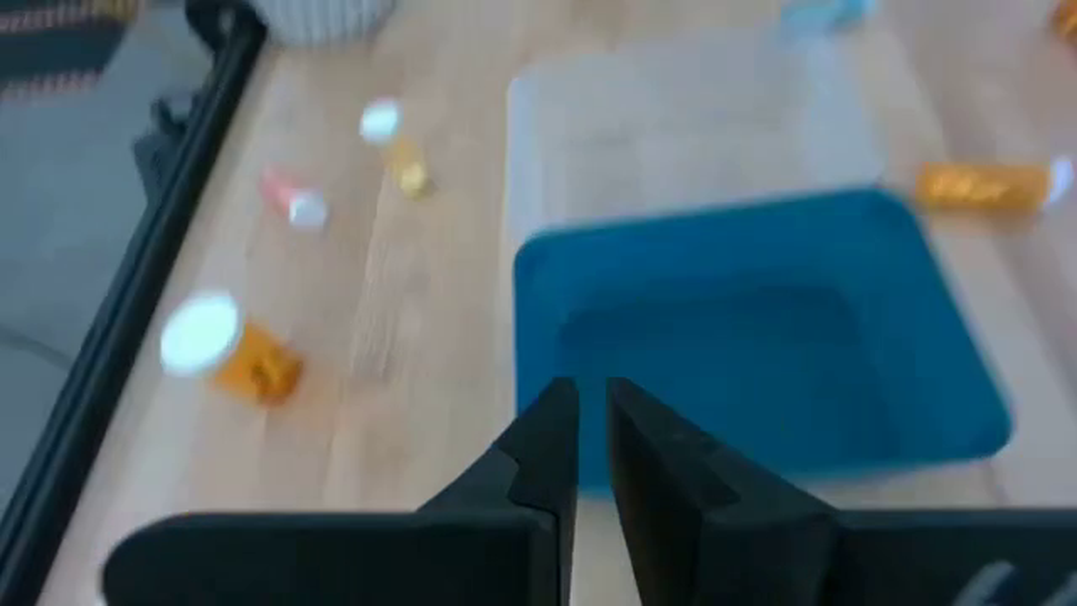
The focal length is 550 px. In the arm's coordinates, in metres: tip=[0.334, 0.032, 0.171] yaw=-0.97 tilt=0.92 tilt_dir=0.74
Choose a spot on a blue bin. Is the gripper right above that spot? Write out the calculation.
Blue bin: pixel (771, 312)
Where the gripper would land: (632, 541)
Error right in the picture ≈ 0.087 m
Error up in the picture ≈ 0.115 m
Picture right, in the arm's axes = (cos(yaw), sin(yaw)) = (cos(-0.97), sin(-0.97)) = (0.565, -0.825)
Picture up, in the arm's axes = (-sin(yaw), cos(yaw)) = (0.825, 0.565)
Move = error right × picture right + error up × picture up = 0.087 × (0.565, -0.825) + 0.115 × (0.825, 0.565) = (0.144, -0.007) m
Target = tip + move = (0.334, 0.032) + (0.144, -0.007) = (0.478, 0.025) m
Length of the move = √(0.144² + (-0.007)²) = 0.144 m
Lined up (within 0.02 m)? 0.144 ≥ 0.02, so no
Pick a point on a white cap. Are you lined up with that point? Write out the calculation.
White cap: pixel (204, 329)
Where the gripper would land: (632, 541)
Error right in the picture ≈ -0.211 m
Error up in the picture ≈ 0.100 m
Picture right, in the arm's axes = (cos(yaw), sin(yaw)) = (cos(-0.97), sin(-0.97)) = (0.565, -0.825)
Picture up, in the arm's axes = (-sin(yaw), cos(yaw)) = (0.825, 0.565)
Move = error right × picture right + error up × picture up = -0.211 × (0.565, -0.825) + 0.100 × (0.825, 0.565) = (-0.037, 0.231) m
Target = tip + move = (0.334, 0.032) + (-0.037, 0.231) = (0.297, 0.263) m
Length of the move = √((-0.037)² + 0.231²) = 0.234 m
Lined up (within 0.02 m)? 0.234 ≥ 0.02, so no
